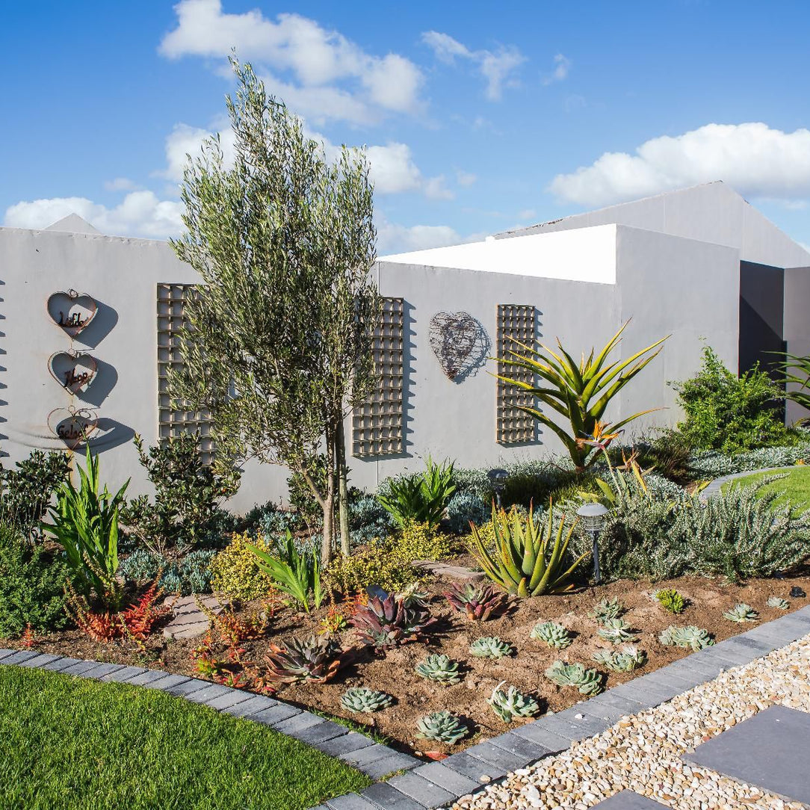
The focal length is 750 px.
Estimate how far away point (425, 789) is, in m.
2.535
